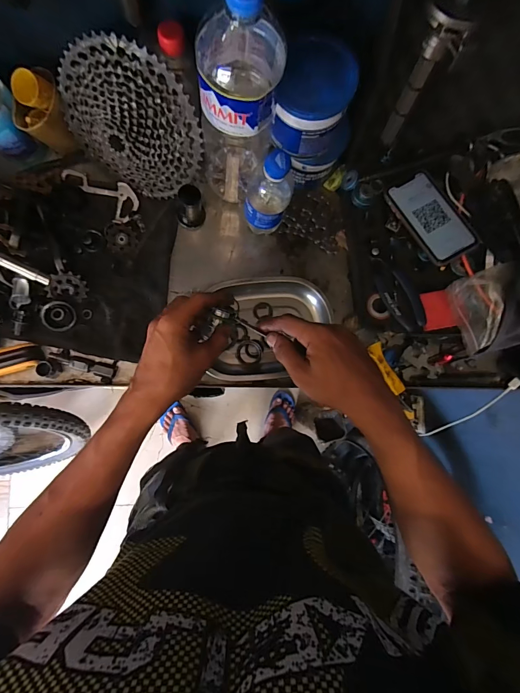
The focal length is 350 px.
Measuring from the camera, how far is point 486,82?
46.5 centimetres

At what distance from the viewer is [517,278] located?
0.510 metres

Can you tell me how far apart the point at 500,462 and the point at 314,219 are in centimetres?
68.0

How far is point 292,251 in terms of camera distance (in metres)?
0.587

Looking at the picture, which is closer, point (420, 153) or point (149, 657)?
point (149, 657)

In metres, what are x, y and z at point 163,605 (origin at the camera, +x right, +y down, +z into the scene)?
(-0.062, 0.168, 0.228)

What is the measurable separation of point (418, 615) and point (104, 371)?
1.487 ft

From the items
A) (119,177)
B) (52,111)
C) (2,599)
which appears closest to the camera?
(2,599)

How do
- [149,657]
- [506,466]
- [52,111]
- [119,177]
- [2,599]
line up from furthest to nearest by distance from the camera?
[506,466]
[119,177]
[52,111]
[2,599]
[149,657]

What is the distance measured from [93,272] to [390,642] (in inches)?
21.66

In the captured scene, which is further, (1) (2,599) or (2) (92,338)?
(2) (92,338)

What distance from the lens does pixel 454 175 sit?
1.813 feet

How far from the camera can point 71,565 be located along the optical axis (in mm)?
338

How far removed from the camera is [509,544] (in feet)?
2.526

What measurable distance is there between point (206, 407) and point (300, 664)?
119.7cm

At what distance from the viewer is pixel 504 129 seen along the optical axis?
1.667 ft

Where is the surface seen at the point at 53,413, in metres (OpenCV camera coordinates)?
(-0.536, 0.174, 0.916)

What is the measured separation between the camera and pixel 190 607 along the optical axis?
22.9 cm

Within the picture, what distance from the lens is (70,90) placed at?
45.3 cm

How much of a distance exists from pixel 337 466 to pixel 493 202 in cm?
90.7

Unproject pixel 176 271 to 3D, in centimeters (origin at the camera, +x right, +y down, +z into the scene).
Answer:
(-13.4, -12.0, 56.6)

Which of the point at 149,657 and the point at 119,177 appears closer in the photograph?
the point at 149,657

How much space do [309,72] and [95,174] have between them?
346 mm
